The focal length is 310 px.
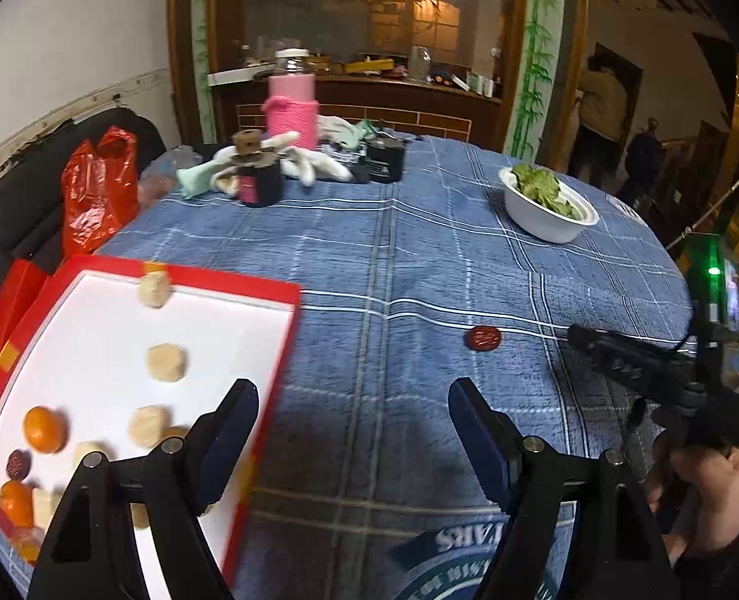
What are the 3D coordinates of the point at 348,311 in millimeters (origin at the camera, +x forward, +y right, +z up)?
(234, -16, -9)

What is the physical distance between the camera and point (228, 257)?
10.42 inches

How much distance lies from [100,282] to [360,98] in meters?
1.067

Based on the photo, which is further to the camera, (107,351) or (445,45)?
(445,45)

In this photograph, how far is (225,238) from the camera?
28.8 centimetres

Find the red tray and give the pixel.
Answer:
[268,372]

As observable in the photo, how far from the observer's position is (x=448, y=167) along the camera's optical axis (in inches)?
17.87

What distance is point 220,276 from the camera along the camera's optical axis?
215mm

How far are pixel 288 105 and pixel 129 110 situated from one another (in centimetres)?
111.8

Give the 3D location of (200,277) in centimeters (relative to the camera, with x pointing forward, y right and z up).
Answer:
(21.7, -13.3, 1.8)

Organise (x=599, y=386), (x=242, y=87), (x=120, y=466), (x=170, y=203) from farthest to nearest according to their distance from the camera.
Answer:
1. (x=242, y=87)
2. (x=170, y=203)
3. (x=599, y=386)
4. (x=120, y=466)

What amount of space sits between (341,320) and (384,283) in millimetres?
54

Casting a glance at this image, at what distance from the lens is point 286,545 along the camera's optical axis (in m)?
0.116

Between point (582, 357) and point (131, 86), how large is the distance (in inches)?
73.73

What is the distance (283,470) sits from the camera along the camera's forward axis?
0.148 meters

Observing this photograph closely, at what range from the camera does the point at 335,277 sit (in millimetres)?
259

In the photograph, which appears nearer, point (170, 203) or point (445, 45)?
point (170, 203)

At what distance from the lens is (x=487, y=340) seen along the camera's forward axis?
0.213 m
